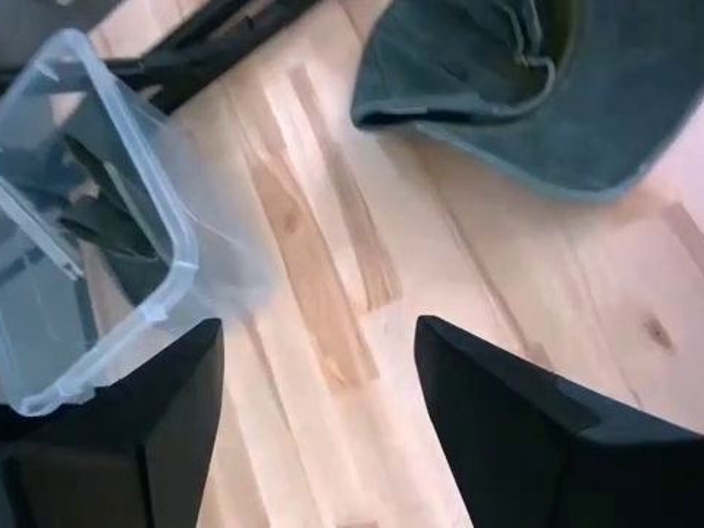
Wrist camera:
Where does the hat sit relative to the end effector, in its frame, along all three axes? Answer in a sentence. -> You'd move 17.4 centimetres right, 5.3 centimetres up and 24.5 centimetres forward.
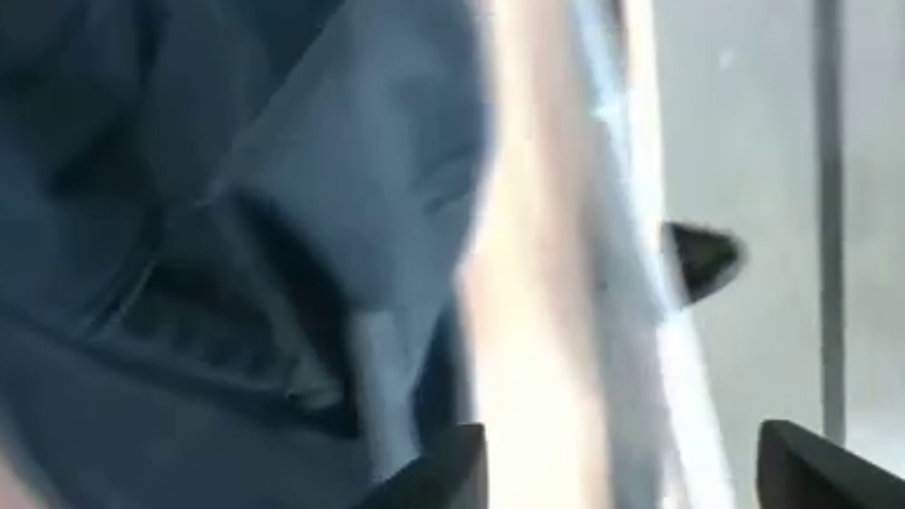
Where does the dark blue-grey hat near (125, 221) sit relative to the end effector, in its frame, along all three axes? Answer in a sentence. -> You'd move 14.6 centimetres left, 0.7 centimetres up and 13.3 centimetres forward.
